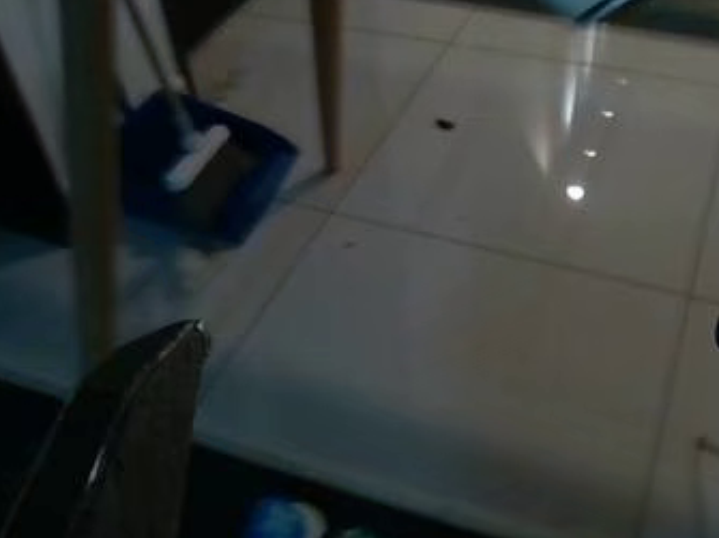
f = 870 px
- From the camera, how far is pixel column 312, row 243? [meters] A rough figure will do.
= 1.33
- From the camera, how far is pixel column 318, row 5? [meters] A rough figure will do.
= 1.18
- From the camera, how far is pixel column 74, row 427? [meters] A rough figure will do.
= 0.09
